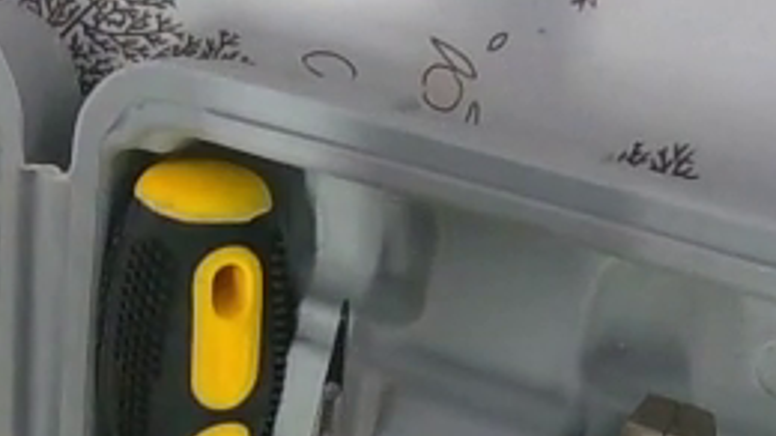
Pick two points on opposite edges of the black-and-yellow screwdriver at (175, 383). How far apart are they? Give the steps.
Actual size: about 2.5 cm
Endpoints: (97, 380), (278, 388)
Size in the image = sqrt((278 - 97)^2 + (388 - 380)^2) = 181 px
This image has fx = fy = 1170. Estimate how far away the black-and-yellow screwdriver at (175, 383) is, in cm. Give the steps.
Distance = focal length * actual size / size in the image = 1170 * 2.5 / 181 = 16.2 cm
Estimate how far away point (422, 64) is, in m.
0.15
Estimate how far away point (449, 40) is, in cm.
15.1
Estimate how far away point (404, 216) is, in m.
0.16
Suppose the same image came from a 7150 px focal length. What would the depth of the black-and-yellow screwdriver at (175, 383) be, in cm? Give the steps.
Distance = focal length * actual size / size in the image = 7150 * 2.5 / 181 = 98.8 cm
